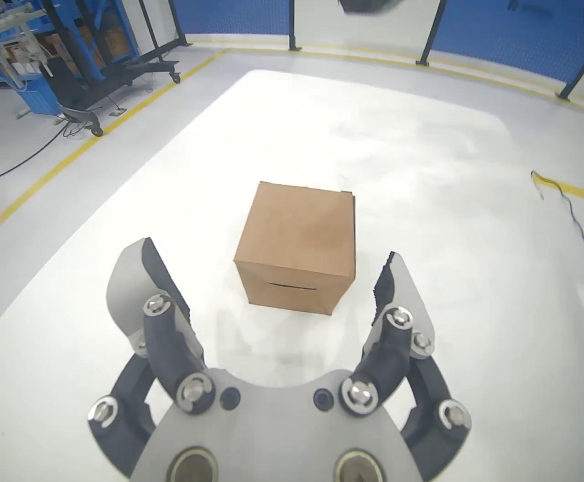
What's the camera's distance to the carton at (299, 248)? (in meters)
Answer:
About 0.150 m
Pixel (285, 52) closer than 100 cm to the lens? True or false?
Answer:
False
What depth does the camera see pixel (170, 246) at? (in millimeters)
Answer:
About 247 mm
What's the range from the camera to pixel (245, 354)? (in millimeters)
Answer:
About 181 mm
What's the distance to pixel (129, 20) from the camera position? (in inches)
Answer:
About 79.0 in
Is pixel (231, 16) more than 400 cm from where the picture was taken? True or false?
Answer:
False
